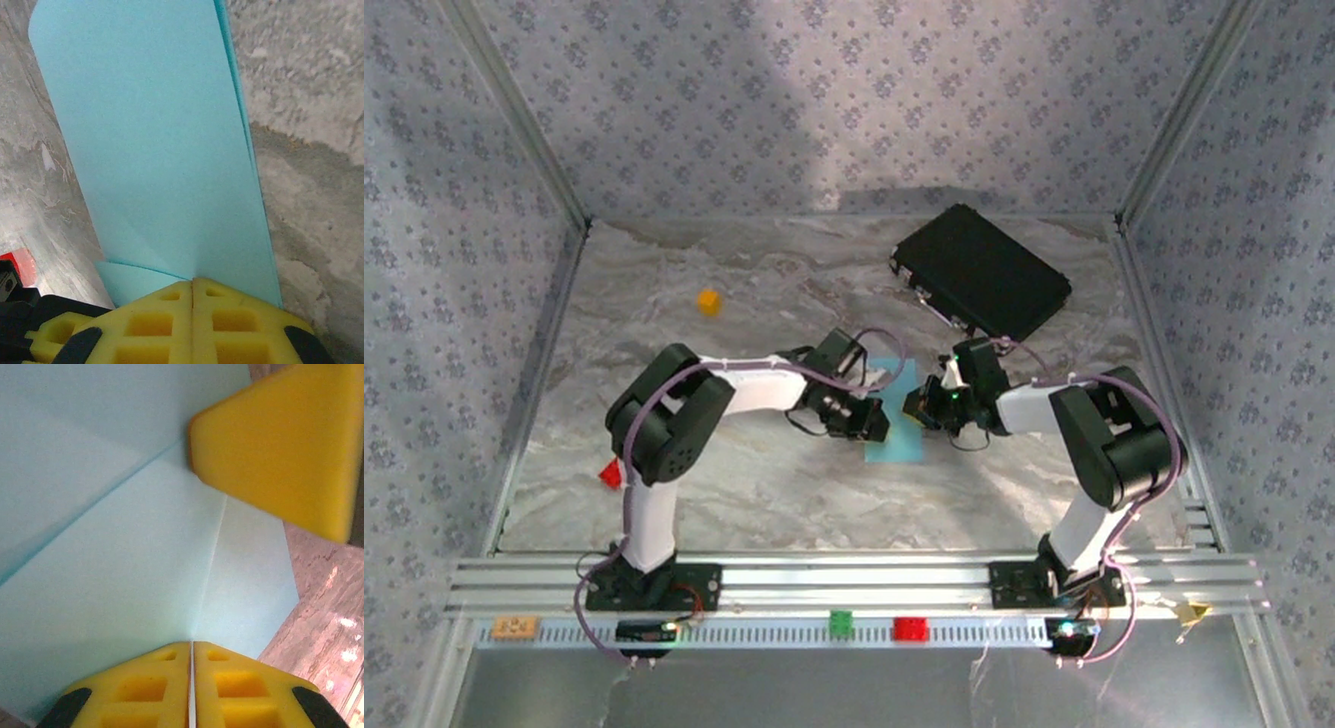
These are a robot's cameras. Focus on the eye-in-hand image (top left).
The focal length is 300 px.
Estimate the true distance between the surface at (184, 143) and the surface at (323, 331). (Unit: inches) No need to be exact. About 2 in apart.
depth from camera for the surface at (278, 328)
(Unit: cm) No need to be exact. Looks like 6 cm.
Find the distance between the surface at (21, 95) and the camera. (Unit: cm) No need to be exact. Around 19 cm.
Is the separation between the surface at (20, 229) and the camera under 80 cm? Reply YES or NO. YES
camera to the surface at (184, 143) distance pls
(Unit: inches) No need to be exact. 3 in or so.
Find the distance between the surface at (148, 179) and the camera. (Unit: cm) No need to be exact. I'd say 10 cm.
